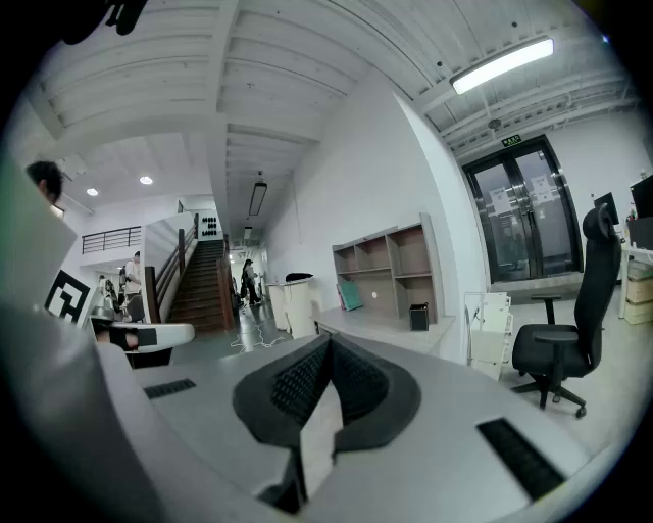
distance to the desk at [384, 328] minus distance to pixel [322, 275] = -1.09 m.
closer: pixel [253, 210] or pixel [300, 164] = Pixel [300, 164].
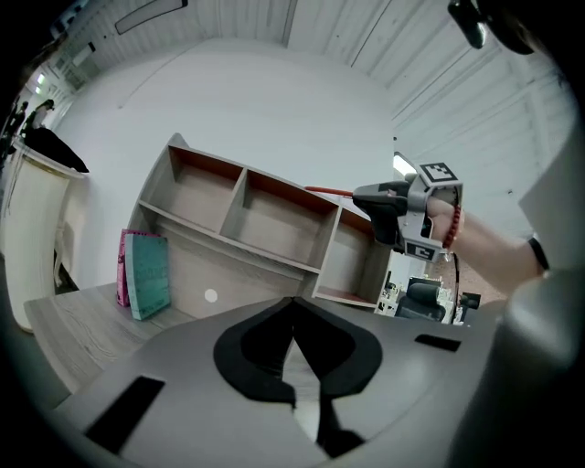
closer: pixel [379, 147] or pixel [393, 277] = Pixel [379, 147].
